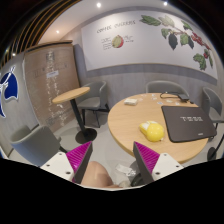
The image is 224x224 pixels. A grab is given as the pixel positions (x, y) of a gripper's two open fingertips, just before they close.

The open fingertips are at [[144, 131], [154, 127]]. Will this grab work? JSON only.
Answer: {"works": false, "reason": "too_narrow"}

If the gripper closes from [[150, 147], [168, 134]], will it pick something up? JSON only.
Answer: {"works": false, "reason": "slips"}

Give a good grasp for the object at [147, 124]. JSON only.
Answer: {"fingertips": [[144, 141], [166, 132]]}

